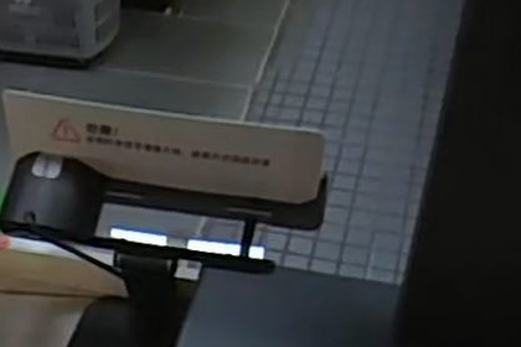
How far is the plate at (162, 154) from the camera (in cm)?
65.3
